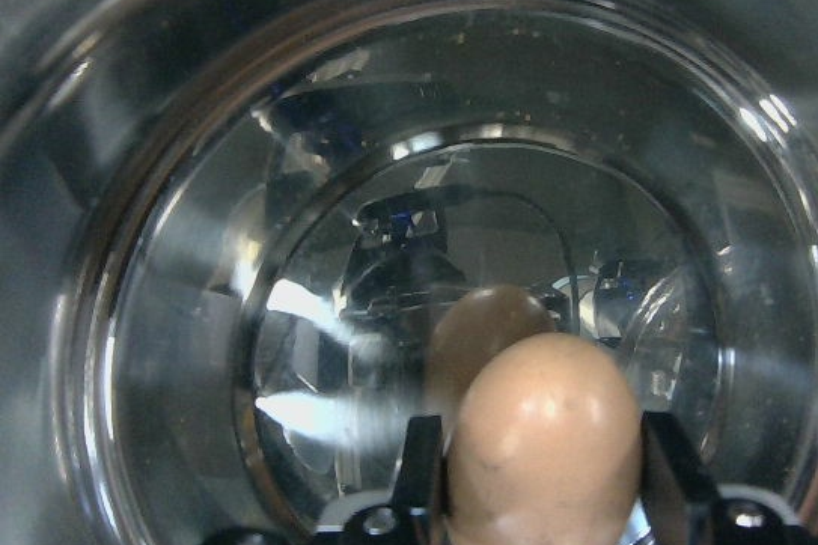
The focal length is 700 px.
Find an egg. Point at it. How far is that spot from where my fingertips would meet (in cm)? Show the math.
Where the fingertips would meet: pixel (540, 455), depth ≈ 16.0 cm
Egg: pixel (544, 459), depth ≈ 12.9 cm
Forward = object depth - fingertip depth = 12.9 - 16.0 = -3.1 cm
Right of the fingertips ≈ -0.1 cm
Down from the fingertips ≈ -1.1 cm
Straight-line distance = √(forward² + right² + down²) = √((-3.1)² + (-0.1)² + (-1.1)²) = 3.3 cm
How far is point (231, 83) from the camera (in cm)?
16.1
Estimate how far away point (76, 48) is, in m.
0.114
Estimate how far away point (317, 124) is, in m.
0.176
